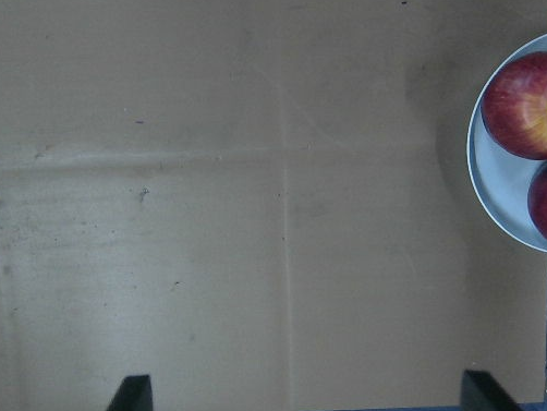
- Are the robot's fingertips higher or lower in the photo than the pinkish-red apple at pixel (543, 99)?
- lower
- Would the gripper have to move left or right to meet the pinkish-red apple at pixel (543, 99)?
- right
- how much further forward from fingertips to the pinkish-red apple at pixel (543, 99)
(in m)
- 0.205m
